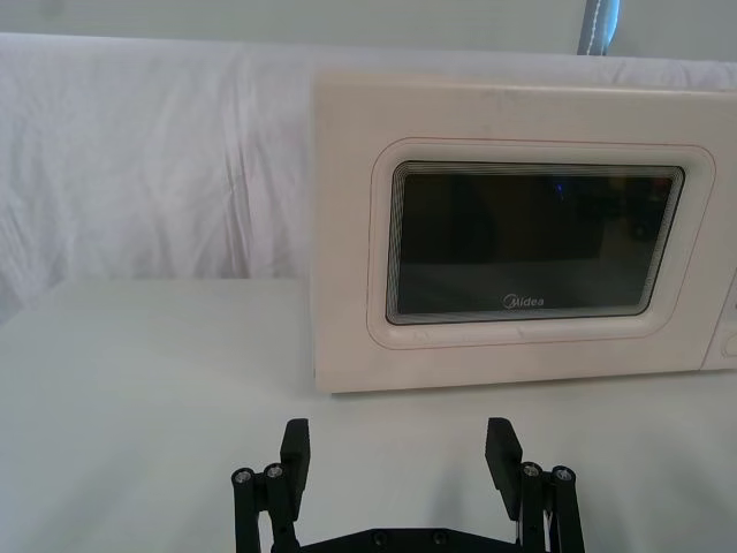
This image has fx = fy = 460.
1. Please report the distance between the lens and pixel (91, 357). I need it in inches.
approx. 17.3 inches
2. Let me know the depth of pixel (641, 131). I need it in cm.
approx. 32.1 centimeters
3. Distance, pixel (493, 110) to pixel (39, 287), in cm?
approx. 70.4 centimeters
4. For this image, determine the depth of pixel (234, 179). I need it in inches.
approx. 25.5 inches
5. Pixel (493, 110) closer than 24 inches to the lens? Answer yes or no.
yes
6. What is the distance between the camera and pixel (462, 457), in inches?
approx. 13.0 inches
